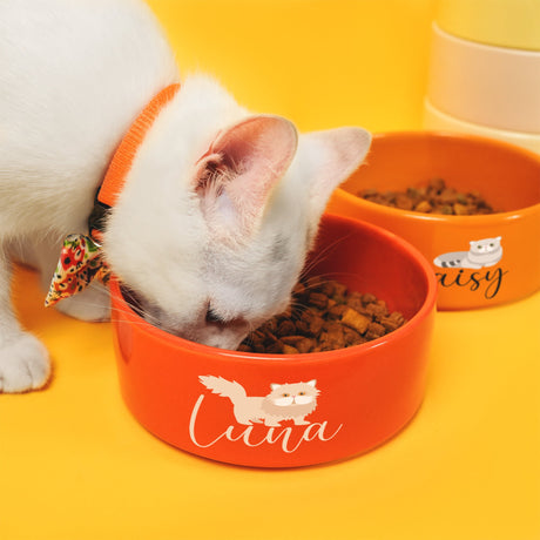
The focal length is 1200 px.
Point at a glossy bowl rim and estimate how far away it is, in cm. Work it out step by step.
Pixel: (304, 356)
Endpoints: (116, 323), (436, 292)
Apparent size = √((436 − 116)² + (323 − 292)²) = 321 px
Real size ≈ 13.9 cm
Depth = focal length × real size / apparent size = 1200 × 13.9 / 321 = 52.0 cm
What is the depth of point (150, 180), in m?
0.517
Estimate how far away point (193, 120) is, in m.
0.527
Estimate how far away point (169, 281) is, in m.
0.525
